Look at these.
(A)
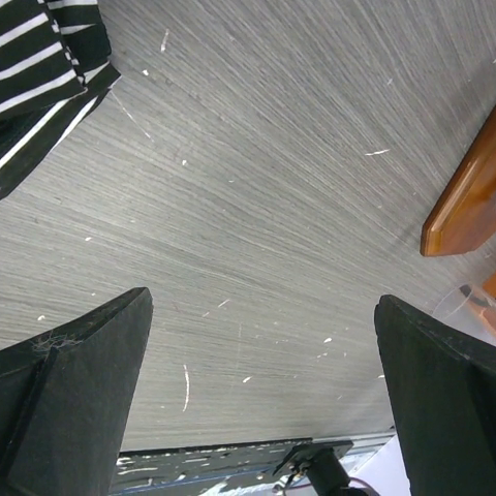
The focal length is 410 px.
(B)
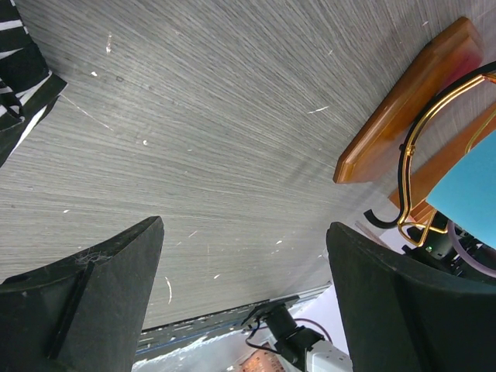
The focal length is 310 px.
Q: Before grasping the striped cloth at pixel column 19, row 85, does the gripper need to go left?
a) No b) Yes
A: b) Yes
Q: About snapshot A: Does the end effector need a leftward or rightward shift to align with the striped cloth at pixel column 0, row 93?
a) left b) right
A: a) left
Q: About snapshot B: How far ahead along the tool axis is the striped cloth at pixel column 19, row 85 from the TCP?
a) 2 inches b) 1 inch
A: b) 1 inch
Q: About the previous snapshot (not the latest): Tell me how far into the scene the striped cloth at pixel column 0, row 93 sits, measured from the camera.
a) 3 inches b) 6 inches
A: b) 6 inches
